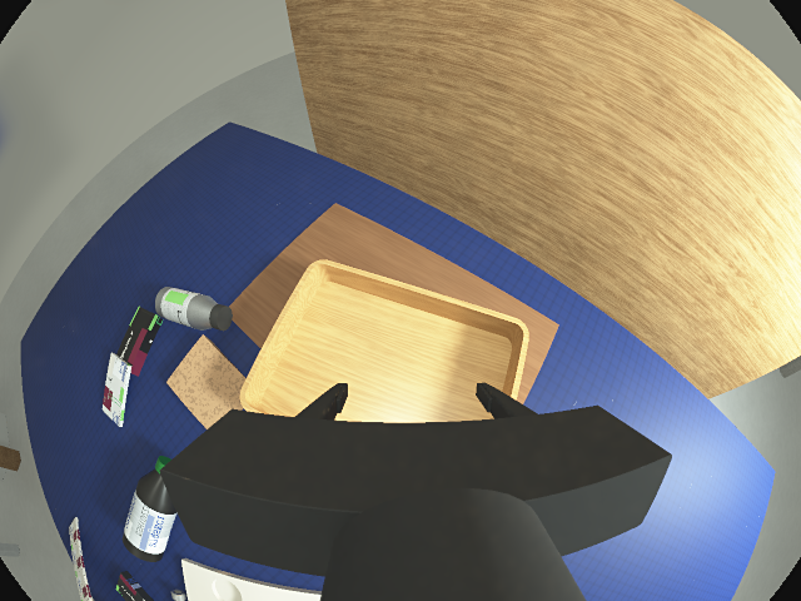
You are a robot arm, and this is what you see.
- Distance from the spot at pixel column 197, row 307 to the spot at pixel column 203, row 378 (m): 0.084m
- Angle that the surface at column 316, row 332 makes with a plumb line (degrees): 90 degrees
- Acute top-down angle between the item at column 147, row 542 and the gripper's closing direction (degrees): 69 degrees
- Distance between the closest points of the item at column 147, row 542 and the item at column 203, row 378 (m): 0.059m
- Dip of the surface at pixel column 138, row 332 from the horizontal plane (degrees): 1 degree
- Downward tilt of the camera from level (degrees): 61 degrees
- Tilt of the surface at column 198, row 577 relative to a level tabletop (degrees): 0 degrees
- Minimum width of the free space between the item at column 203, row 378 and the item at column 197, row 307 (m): 0.005m
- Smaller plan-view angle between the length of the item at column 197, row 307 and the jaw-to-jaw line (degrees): 11 degrees
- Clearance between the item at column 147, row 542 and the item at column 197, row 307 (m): 0.161m
